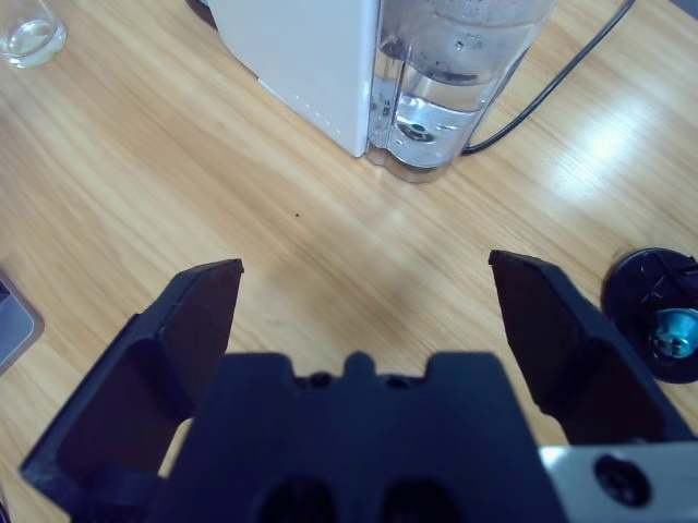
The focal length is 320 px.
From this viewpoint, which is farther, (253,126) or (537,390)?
(253,126)

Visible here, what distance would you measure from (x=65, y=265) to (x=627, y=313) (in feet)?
1.476

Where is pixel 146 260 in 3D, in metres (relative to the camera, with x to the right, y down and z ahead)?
(-0.169, -0.013, 0.259)

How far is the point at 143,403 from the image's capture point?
2.78 inches

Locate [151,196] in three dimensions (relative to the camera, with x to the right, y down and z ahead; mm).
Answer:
(-175, -68, 272)

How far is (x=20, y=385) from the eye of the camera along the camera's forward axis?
232 mm

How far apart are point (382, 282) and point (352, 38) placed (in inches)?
6.39

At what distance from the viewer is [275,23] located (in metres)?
0.220

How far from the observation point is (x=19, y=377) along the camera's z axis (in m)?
0.233

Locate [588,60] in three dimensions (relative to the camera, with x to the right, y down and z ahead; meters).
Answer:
(0.236, -0.223, 0.325)

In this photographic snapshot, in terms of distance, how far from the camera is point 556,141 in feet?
0.986

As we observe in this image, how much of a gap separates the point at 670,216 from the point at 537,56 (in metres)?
0.200

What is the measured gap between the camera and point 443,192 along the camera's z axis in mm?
284

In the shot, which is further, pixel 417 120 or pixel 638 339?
pixel 638 339

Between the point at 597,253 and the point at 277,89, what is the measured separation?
1.030ft

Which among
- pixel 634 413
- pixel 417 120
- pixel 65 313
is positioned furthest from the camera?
pixel 65 313

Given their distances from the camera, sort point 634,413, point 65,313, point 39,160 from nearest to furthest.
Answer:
point 634,413
point 65,313
point 39,160

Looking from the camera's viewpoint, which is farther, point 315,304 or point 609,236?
point 609,236

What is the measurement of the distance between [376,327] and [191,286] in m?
0.181

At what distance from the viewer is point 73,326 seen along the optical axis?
9.62 inches

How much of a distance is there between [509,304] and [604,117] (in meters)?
0.321

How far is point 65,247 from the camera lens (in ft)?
0.850

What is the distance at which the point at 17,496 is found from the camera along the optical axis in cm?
21.3
